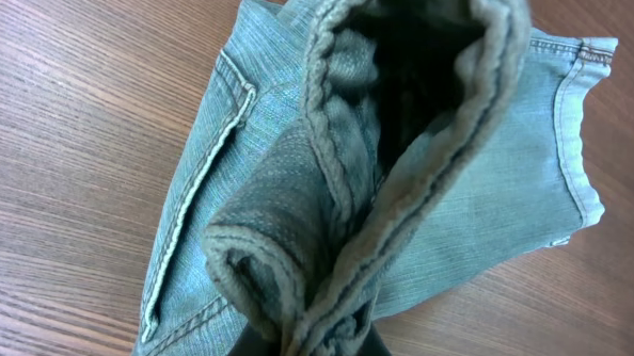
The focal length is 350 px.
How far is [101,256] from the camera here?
0.21m

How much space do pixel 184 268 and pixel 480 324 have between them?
0.28m

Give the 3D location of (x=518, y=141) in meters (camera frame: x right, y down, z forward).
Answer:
(0.185, -0.034, 0.319)

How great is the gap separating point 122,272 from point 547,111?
0.38m

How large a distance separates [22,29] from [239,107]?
0.422 feet

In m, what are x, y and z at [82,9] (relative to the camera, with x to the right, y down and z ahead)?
(-0.141, -0.101, 0.204)

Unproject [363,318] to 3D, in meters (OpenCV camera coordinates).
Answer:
(0.010, 0.029, 0.071)

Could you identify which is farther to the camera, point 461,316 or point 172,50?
point 461,316

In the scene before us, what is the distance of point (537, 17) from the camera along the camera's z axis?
0.33 meters

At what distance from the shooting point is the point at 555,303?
364 mm

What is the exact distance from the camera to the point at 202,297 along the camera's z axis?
21.0cm

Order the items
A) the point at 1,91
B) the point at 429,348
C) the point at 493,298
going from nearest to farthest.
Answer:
the point at 1,91 → the point at 429,348 → the point at 493,298

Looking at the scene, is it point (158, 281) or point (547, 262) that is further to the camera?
point (547, 262)

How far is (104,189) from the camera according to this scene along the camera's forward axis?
0.21 m

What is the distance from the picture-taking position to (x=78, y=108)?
20.6 centimetres

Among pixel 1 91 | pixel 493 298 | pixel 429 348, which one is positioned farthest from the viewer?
pixel 493 298

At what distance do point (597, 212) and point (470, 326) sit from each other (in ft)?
0.54

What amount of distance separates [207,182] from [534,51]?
0.29m

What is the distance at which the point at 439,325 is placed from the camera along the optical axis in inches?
12.24

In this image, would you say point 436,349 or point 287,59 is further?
point 436,349

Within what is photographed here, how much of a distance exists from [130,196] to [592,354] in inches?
19.67

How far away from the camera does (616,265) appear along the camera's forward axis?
0.40 m

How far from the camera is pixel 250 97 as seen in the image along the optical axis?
21.8 cm
